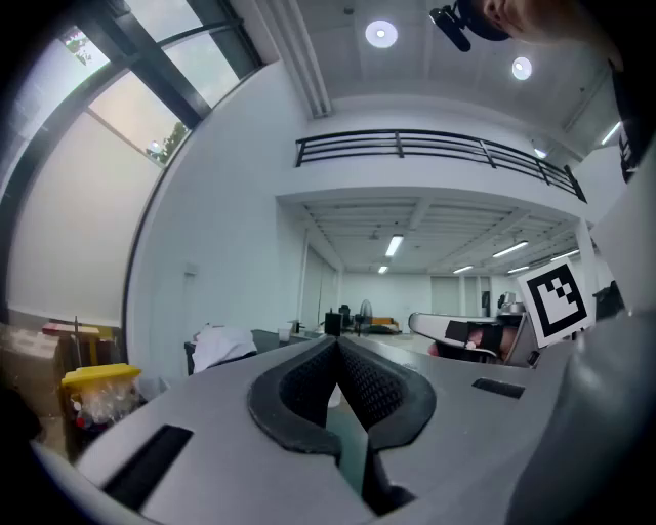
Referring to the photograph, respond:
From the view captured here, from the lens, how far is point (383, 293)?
6094 millimetres

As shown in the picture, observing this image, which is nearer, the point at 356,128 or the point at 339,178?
the point at 339,178

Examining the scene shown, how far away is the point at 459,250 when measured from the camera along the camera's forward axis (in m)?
3.83

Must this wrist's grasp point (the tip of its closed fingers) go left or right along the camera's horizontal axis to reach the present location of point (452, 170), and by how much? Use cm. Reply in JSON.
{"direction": "right", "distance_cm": 147.3}

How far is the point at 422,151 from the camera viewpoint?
183.4 centimetres

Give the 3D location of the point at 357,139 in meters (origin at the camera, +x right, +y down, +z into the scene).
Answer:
(0.394, -1.938, 2.100)

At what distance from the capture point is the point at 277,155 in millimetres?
1882

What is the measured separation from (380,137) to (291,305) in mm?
3087

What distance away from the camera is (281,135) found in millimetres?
1905

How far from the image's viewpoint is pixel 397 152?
188.6 centimetres

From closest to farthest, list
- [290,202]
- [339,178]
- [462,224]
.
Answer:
[339,178] < [290,202] < [462,224]

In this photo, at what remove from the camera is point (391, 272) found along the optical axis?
6.20 metres

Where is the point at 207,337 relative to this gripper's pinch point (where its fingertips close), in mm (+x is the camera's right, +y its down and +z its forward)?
(-613, 320, 478)

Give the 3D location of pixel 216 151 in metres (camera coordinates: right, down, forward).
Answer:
(-1.009, -0.960, 1.000)

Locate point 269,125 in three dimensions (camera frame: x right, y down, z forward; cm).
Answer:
(-84.5, -180.9, 159.6)

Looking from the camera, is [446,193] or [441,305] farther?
[441,305]

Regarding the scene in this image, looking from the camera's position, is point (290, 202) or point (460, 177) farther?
point (290, 202)

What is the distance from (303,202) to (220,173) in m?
1.52

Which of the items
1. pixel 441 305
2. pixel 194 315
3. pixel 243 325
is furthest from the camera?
pixel 441 305

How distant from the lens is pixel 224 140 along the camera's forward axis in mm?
1052

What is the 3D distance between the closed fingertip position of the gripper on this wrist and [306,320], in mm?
3804

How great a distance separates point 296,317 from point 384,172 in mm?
2620

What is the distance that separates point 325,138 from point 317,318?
14.159 ft

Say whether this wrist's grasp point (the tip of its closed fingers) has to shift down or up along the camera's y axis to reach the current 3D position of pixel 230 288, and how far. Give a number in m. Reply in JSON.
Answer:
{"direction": "down", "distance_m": 0.205}

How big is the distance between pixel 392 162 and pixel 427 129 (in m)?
1.40

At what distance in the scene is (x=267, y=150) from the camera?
166.0cm

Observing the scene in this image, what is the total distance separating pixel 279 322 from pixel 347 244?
2.88 m
